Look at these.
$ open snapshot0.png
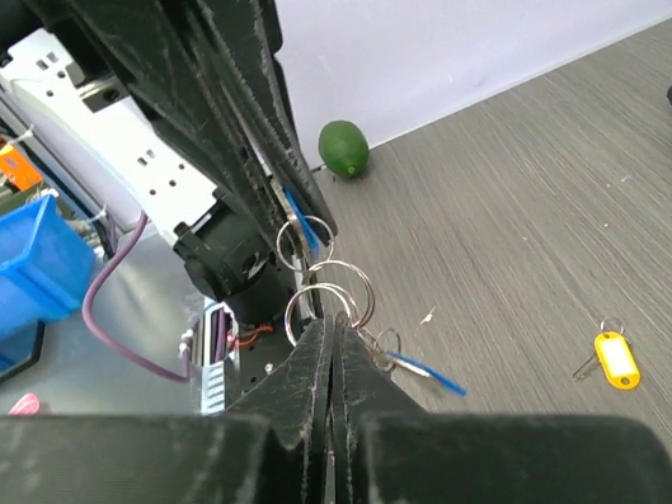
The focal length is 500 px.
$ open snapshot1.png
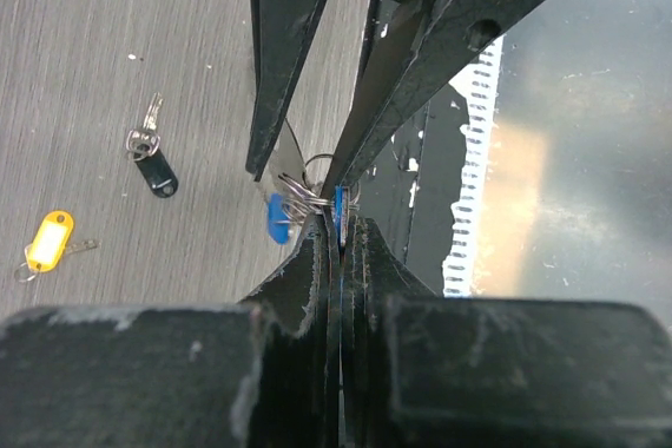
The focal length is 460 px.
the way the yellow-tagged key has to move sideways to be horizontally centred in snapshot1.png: right.
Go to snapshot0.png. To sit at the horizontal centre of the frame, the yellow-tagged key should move left.
